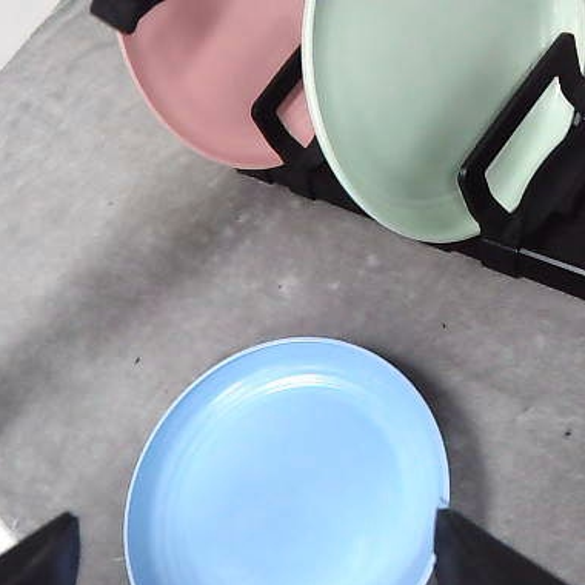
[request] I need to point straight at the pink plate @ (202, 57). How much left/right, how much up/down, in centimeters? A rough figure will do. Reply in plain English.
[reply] It needs 4 cm left and 10 cm up.
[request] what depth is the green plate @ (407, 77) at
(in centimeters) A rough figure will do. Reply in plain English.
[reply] About 38 cm.
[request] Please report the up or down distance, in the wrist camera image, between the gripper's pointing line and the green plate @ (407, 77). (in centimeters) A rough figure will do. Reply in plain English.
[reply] You need 8 cm up.
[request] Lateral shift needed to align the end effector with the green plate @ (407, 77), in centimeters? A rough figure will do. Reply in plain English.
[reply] Best guess: 8 cm right.
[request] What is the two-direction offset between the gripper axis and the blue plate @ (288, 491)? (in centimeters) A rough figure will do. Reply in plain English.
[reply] The alignment correction needed for the blue plate @ (288, 491) in the tool frame is 2 cm right and 14 cm down.
